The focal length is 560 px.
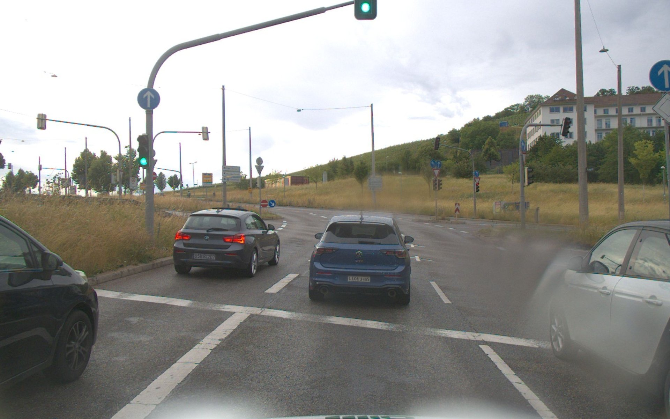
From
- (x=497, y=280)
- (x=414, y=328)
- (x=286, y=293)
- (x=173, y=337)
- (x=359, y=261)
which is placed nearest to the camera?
(x=173, y=337)

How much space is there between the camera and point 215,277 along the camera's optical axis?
480 inches

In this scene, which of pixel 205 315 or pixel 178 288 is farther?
pixel 178 288

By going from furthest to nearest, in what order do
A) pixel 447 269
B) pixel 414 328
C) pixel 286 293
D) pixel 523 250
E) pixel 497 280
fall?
pixel 523 250, pixel 447 269, pixel 497 280, pixel 286 293, pixel 414 328

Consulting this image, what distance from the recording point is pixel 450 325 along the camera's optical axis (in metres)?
7.82

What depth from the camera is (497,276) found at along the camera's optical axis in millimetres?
13903

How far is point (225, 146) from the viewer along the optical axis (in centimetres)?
5567

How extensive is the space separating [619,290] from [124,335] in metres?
5.48

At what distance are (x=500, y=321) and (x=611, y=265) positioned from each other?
3.05 m

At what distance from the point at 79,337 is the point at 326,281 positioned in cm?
447

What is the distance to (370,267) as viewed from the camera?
8.92 meters

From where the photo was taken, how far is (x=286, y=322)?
7.82m

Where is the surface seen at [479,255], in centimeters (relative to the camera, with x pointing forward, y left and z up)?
(1933, -476, -161)

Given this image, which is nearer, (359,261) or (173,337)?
(173,337)

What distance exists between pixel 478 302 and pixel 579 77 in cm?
1883

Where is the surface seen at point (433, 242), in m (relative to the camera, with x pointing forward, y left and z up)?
(24.42, -4.02, -1.50)

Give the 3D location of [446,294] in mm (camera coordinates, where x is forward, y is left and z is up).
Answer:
(10925, -2046, -1641)

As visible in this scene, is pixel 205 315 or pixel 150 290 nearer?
pixel 205 315

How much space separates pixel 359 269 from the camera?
8907mm

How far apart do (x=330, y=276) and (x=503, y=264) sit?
9.60 m

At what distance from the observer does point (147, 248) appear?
13.5 metres

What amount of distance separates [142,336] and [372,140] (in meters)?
59.7

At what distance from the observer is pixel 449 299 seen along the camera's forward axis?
34.5 ft
